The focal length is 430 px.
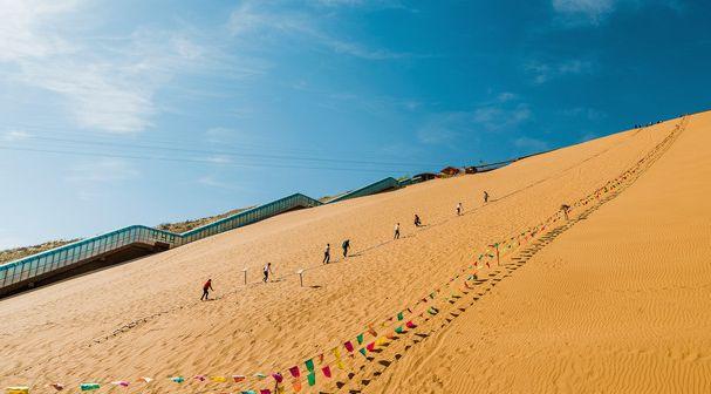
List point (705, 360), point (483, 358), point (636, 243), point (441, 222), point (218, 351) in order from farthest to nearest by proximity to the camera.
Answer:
point (441, 222)
point (636, 243)
point (218, 351)
point (483, 358)
point (705, 360)

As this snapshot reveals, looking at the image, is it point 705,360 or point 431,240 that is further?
point 431,240

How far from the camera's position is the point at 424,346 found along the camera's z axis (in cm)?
1112

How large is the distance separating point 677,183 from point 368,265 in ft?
59.1

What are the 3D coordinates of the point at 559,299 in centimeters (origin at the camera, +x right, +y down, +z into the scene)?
(595, 299, 1254)

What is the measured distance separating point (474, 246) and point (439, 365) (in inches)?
476

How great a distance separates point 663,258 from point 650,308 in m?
4.43

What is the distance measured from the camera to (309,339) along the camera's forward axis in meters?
13.1

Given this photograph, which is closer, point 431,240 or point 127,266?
point 431,240

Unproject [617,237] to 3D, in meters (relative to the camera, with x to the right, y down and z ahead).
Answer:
(10.64, 1.64, 17.42)

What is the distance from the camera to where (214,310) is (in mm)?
17891

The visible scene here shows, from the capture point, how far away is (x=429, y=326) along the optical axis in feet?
40.5

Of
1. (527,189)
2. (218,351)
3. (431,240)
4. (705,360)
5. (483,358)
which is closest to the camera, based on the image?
(705,360)

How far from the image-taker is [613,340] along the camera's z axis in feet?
31.2

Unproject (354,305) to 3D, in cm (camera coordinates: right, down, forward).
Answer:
(-4, 398, 1578)

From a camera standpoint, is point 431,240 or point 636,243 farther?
point 431,240

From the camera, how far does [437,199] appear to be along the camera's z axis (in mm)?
41562

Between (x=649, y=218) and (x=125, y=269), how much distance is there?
34.4 metres

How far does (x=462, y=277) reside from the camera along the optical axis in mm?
16547

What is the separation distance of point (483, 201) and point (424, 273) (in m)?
19.0

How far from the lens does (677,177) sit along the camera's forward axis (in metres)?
25.5

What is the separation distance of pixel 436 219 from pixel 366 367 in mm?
22613

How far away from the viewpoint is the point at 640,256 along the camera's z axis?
1477cm
